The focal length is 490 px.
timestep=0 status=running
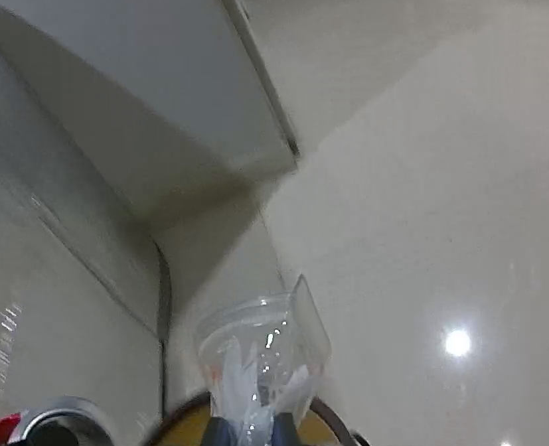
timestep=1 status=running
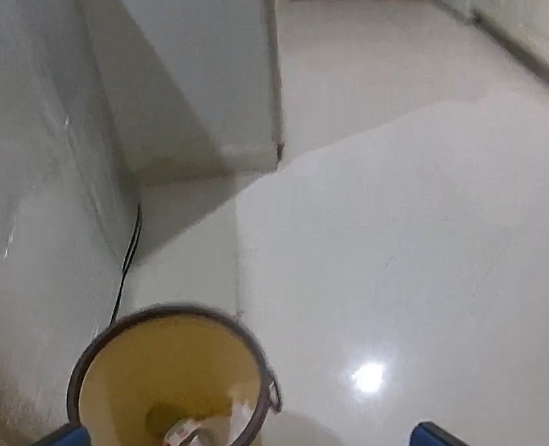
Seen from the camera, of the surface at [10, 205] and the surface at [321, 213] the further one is the surface at [321, 213].
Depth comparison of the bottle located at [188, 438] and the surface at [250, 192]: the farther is the surface at [250, 192].
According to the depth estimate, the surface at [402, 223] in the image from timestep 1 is 44.2 in from the camera.
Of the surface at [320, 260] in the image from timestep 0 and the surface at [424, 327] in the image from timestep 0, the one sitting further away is the surface at [320, 260] in the image from timestep 0.
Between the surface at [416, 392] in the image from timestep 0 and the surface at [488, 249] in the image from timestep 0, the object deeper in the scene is the surface at [488, 249] in the image from timestep 0.
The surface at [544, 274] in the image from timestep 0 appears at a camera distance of 28.6 in.
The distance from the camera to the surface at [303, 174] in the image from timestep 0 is 44.1 in.
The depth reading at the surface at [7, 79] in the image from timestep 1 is 23.7 in.
